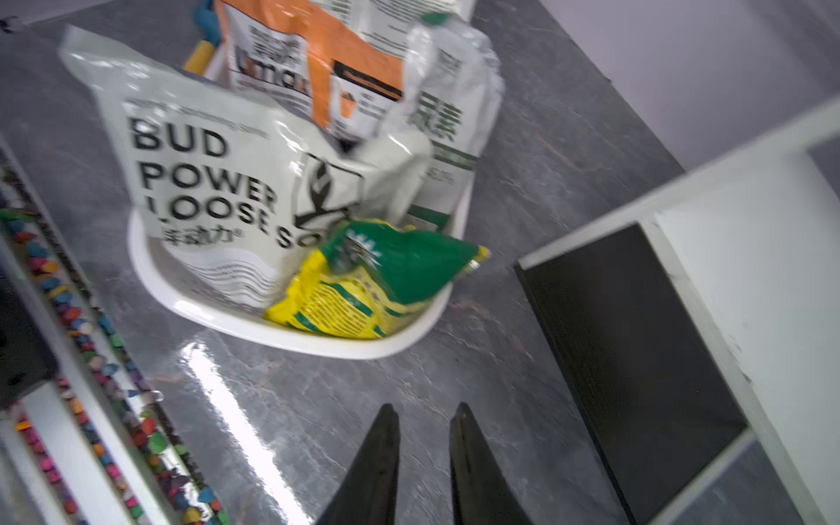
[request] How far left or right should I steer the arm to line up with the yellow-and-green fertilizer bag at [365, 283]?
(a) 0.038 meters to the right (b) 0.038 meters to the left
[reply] b
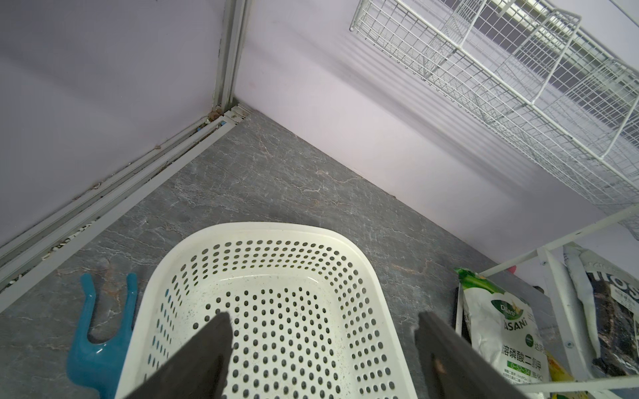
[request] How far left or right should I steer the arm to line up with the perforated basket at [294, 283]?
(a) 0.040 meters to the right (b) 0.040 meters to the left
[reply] b
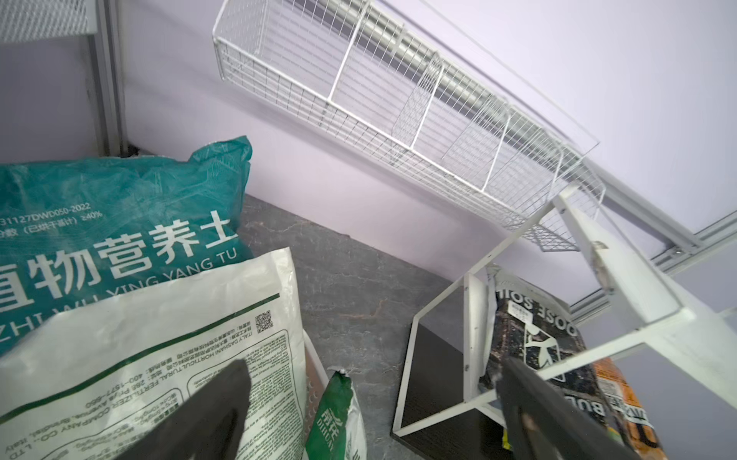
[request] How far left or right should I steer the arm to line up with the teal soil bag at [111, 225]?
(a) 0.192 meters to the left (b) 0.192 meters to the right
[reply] a
